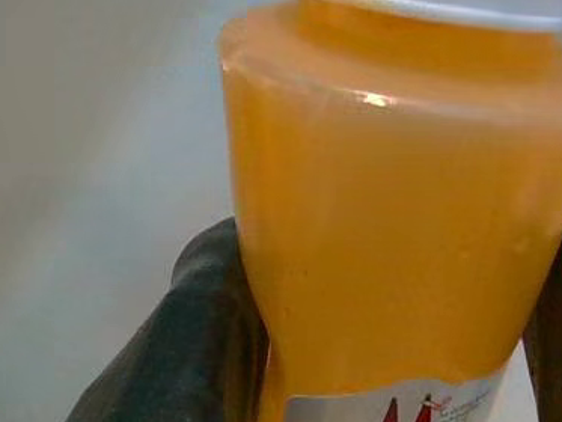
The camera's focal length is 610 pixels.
[request] Now find how far the orange juice bottle located at (415, 222) is from pixel (285, 359). Roughly is fine.
[reply] approx. 1 in
[request] So how far away from us is pixel (460, 321) in this picture? Roughly is fine.
[reply] approx. 3 in
[request] What's the distance from my viewpoint to pixel (320, 362)? Roughly is fine.
[reply] approx. 3 in
[request] please estimate depth for pixel (285, 359)
Roughly is fine.
[reply] approx. 3 in
[request] Are the camera and the orange juice bottle located at (415, 222) separated by more than 4.1 in? (yes/no)
[reply] no
[request] How far does pixel (241, 145) lie from the point of view of this shot? Roughly is fine.
[reply] approx. 3 in
[request] What's the z-distance of pixel (305, 342) from the camera? Roughly is fine.
[reply] approx. 3 in
